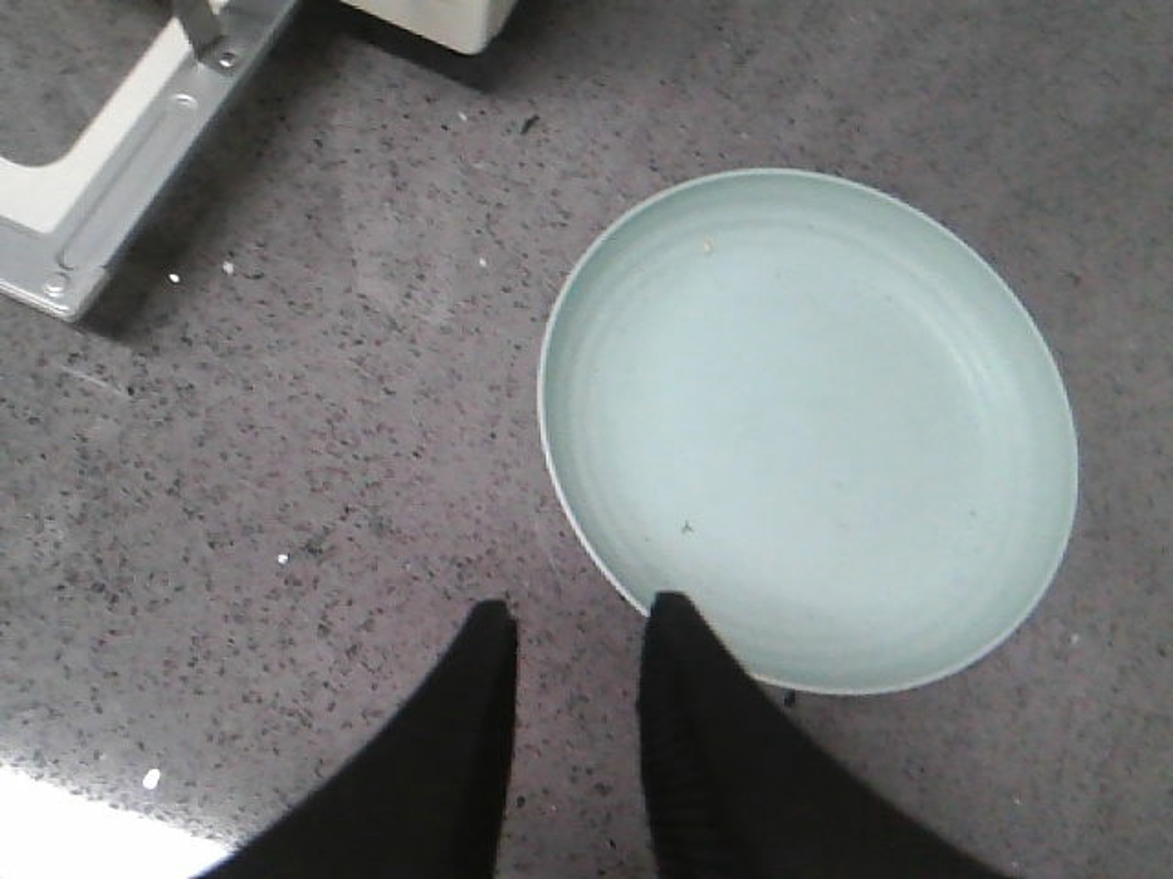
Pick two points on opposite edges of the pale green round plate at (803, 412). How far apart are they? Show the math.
Actual size ≈ 19.7 cm
Edge pixels: (564, 286), (1055, 569)
Size in the image = sqrt((1055 - 564)^2 + (569 - 286)^2) = 567 px
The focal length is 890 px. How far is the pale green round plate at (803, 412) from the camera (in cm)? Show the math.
Depth = focal length * actual size / size in the image = 890 * 19.7 / 567 = 30.9 cm
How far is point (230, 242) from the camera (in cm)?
32.9
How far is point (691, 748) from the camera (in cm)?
9.8
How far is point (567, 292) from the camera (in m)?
0.316
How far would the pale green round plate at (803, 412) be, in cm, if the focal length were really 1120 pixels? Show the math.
Depth = focal length * actual size / size in the image = 1120 * 19.7 / 567 = 38.9 cm
